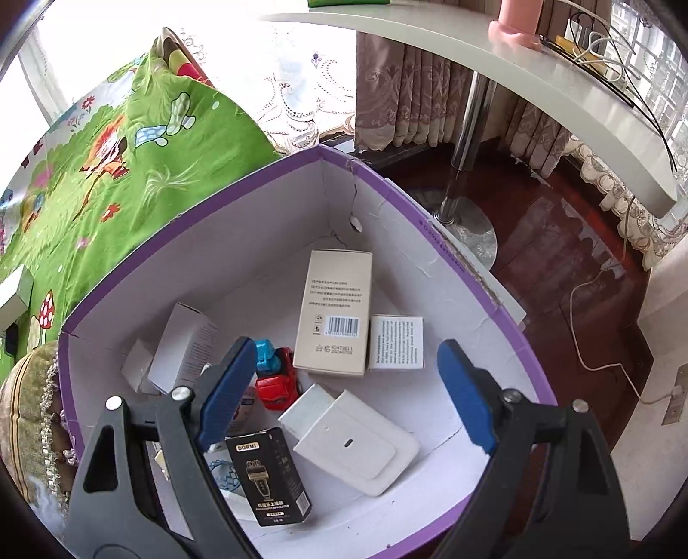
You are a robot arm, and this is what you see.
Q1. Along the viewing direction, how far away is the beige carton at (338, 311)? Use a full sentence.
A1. The beige carton at (338, 311) sits 19.0 centimetres from the camera.

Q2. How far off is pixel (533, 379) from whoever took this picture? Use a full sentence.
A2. From where the picture was taken, pixel (533, 379) is about 10.6 centimetres away.

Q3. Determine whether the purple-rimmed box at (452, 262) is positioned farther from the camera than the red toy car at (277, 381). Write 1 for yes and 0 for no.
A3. 0

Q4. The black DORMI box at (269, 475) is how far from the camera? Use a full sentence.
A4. The range from the camera to the black DORMI box at (269, 475) is 14.3 centimetres.

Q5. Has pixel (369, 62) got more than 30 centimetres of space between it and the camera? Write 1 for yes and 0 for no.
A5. 1

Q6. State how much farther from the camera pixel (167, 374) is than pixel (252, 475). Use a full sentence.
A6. Pixel (167, 374) sits deeper in the scene than pixel (252, 475), by 3.4 centimetres.

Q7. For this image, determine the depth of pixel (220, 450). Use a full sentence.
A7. The camera is separated from pixel (220, 450) by 17.7 centimetres.

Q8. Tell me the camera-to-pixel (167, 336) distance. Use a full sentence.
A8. Relative to the camera, pixel (167, 336) sits at a depth of 19.3 centimetres.

